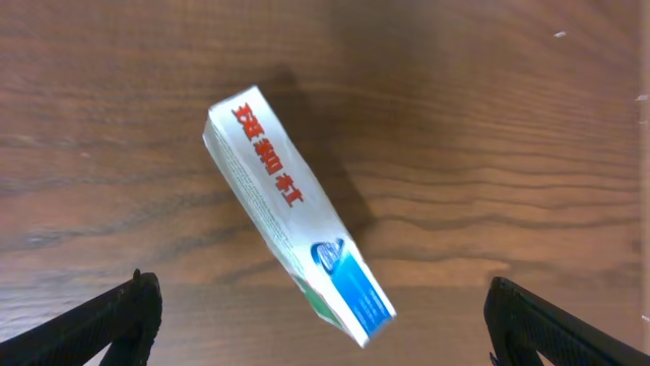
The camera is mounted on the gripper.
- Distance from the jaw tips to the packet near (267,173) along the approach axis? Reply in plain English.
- The approach depth from the fingertips to the packet near (267,173) is about 5 cm.
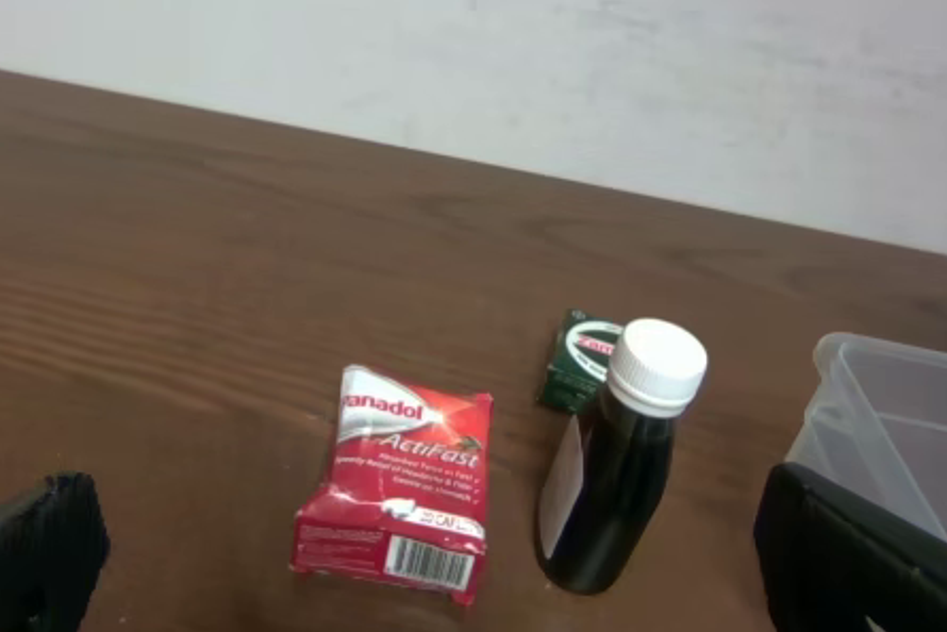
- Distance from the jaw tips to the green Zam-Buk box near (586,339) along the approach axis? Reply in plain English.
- The approach depth from the fingertips to the green Zam-Buk box near (586,339) is about 25 cm.
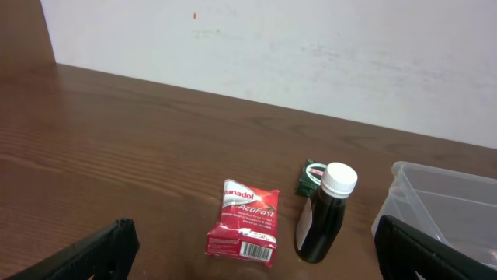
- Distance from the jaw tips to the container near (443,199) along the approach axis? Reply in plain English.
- The approach depth from the fingertips to the container near (443,199) is about 16 cm.
